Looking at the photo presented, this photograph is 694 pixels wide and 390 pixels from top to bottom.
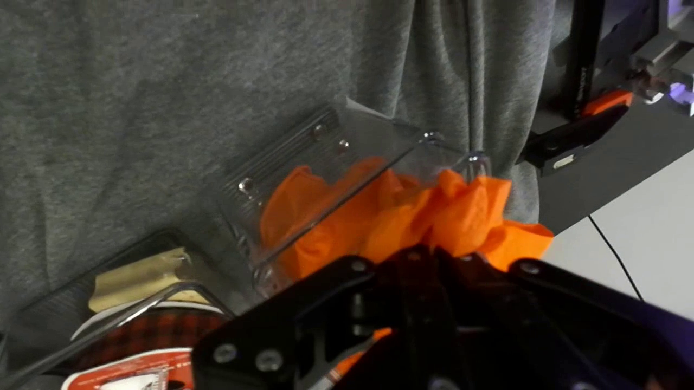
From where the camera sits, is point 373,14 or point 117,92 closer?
point 117,92

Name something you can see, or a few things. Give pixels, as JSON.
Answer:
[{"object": "clear container", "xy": [374, 127]}]

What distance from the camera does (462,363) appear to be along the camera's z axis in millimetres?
75

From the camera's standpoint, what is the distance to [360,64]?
210 millimetres

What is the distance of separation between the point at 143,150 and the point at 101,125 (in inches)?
0.80

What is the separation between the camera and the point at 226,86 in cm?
18.9

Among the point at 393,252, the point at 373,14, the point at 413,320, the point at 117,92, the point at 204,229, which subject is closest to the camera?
the point at 413,320

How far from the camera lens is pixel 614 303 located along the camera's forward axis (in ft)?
0.341

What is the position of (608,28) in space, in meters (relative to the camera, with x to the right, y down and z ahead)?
(0.172, -0.111, 0.262)

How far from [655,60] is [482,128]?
0.138 meters

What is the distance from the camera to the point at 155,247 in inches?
8.57

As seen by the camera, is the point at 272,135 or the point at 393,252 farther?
the point at 272,135

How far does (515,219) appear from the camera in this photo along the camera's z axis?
344 millimetres

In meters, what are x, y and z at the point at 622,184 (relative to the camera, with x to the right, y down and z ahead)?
(0.299, -0.013, 0.434)

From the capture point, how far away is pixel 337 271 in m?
0.116

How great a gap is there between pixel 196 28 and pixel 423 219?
0.125 meters

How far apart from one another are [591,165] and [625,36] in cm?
14.0

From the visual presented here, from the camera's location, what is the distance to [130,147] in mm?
188
